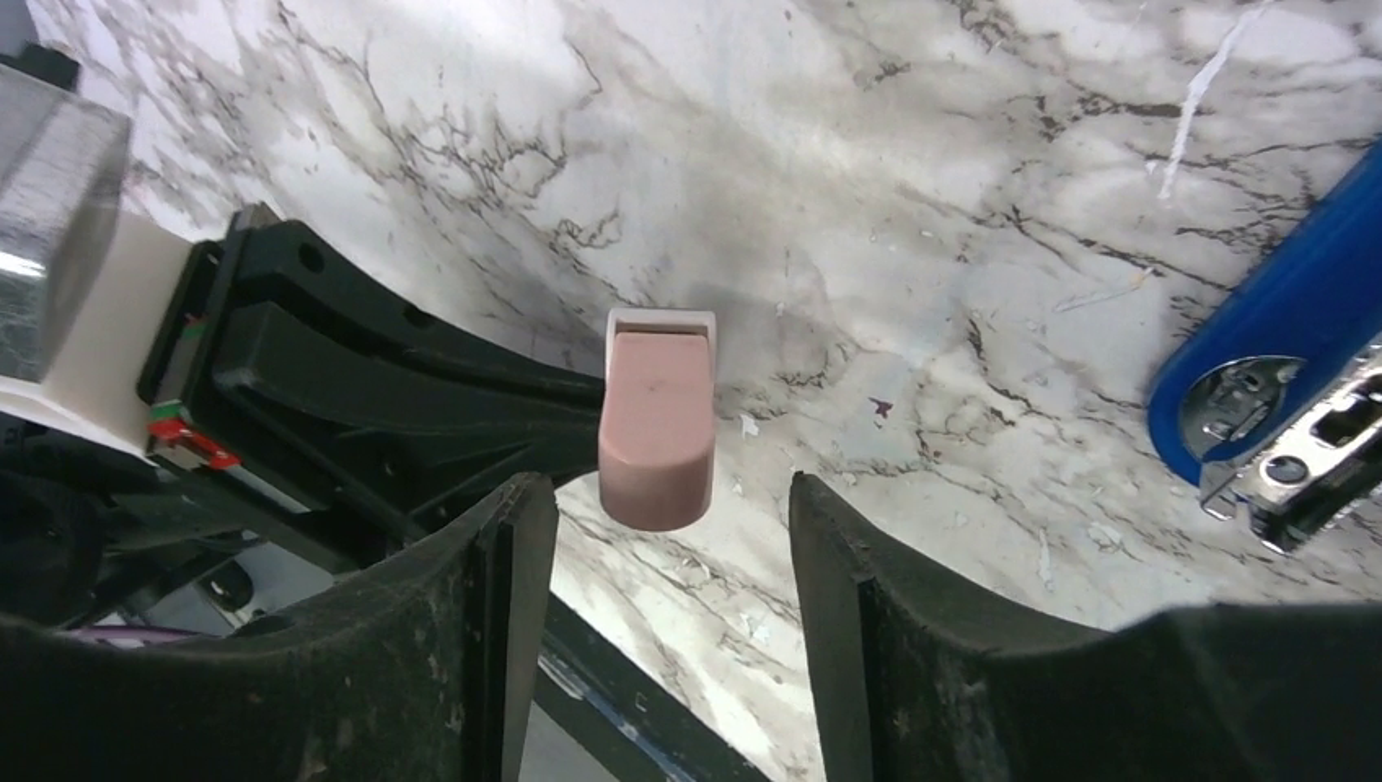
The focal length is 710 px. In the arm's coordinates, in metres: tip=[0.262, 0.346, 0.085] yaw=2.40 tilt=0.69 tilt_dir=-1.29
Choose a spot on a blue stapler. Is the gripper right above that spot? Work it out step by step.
Blue stapler: at (1263, 403)
Going straight down, the gripper lands at: (818, 360)
Gap right in the picture ~ 0.094 m
Gap up in the picture ~ 0.024 m (measured parallel to the ground, though from here the point appears below the landing spot)
Picture right, in the arm's axes = (cos(yaw), sin(yaw)) = (cos(2.40), sin(2.40)) = (-0.737, 0.675)
Picture up, in the arm's axes = (-sin(yaw), cos(yaw)) = (-0.675, -0.737)
Move = gap right * picture right + gap up * picture up = 0.094 * (-0.737, 0.675) + 0.024 * (-0.675, -0.737) = (-0.085, 0.046) m
Goal = tip + move = (0.262, 0.346) + (-0.085, 0.046) = (0.177, 0.392) m
Distance to move = sqrt((-0.085)**2 + 0.046**2) = 0.097 m
Lined up (within 0.02 m)? 0.097 >= 0.02, so no
